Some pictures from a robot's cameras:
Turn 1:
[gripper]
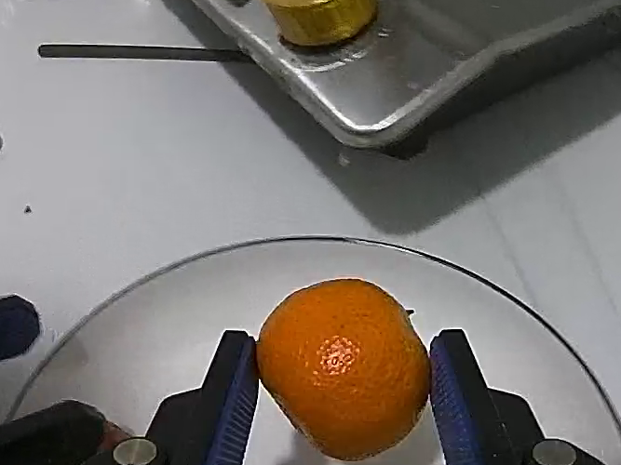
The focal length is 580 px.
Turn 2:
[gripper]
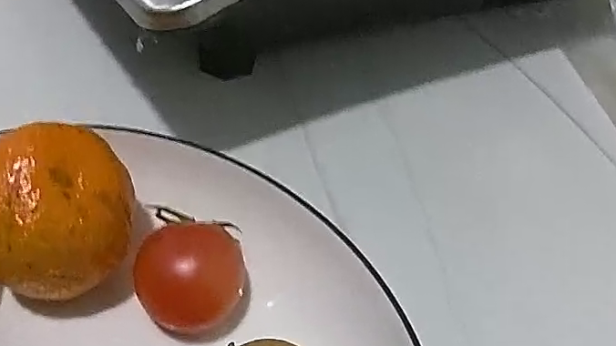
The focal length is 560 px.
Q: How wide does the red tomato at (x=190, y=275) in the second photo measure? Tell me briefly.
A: Just about 0.03 meters.
